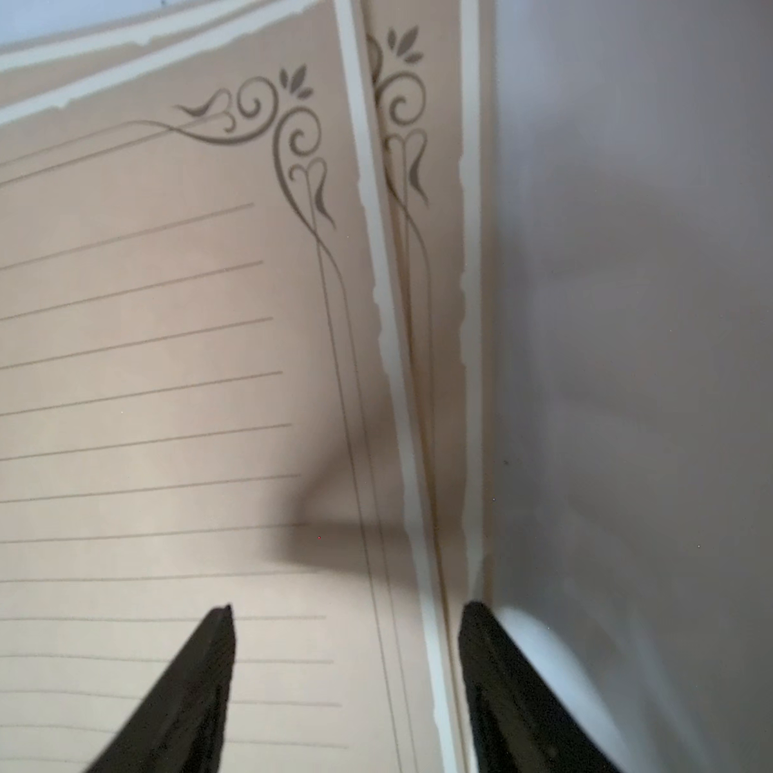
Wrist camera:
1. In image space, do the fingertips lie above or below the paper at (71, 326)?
below
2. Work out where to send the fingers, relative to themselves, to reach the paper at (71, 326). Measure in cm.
left 6.8 cm, up 5.1 cm, forward 4.1 cm
